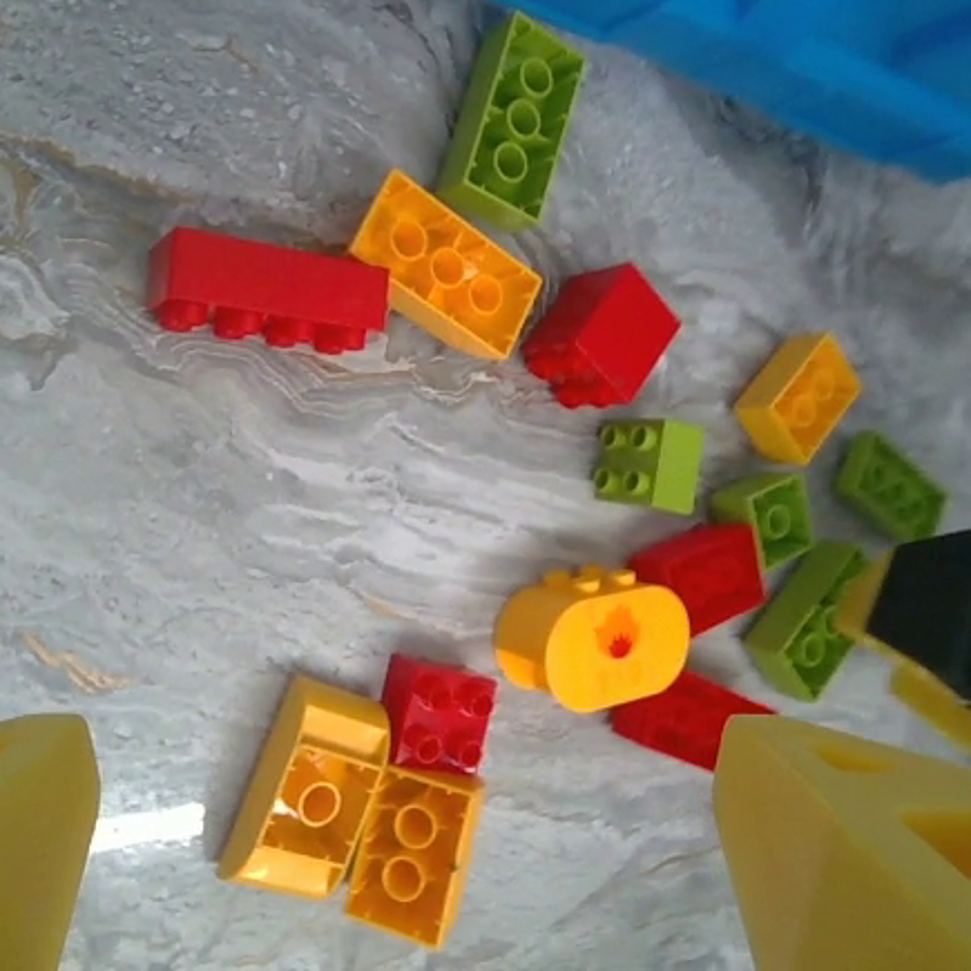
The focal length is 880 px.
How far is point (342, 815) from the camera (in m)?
0.266
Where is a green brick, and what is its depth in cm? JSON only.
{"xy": [512, 123], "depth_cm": 28.9}
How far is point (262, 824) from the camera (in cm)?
25.1
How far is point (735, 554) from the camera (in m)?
0.335
